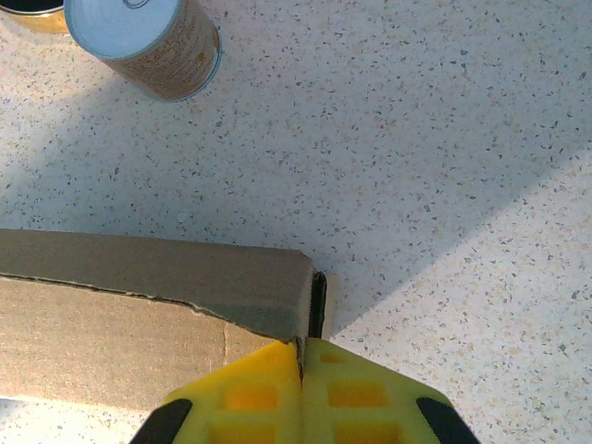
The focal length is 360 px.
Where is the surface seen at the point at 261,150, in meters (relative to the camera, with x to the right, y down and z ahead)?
(-0.025, -0.052, 0.252)

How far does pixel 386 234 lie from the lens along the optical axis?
233 millimetres

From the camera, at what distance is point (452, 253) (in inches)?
8.86

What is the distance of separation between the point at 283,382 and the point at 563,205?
0.737 feet

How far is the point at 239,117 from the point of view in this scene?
257mm

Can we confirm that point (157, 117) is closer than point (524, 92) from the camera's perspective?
No

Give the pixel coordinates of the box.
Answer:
(157,277)

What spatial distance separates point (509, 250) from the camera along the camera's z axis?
22.0cm

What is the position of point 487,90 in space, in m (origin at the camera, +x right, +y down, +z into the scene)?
(0.122, -0.087, 0.231)

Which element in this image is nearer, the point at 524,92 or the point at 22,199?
the point at 524,92

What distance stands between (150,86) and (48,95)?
0.108 metres

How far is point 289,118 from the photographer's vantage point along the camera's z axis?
25.0 cm

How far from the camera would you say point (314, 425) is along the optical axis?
0.056 metres

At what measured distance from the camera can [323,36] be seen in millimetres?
252

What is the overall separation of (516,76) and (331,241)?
15.8 centimetres

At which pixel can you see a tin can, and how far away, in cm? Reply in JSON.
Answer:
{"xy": [148, 42], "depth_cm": 20.5}

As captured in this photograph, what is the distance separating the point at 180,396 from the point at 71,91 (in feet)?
0.984

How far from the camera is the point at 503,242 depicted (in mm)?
221
